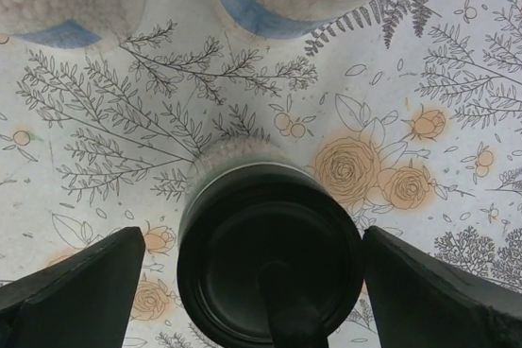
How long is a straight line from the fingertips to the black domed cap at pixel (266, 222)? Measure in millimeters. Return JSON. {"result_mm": 25}
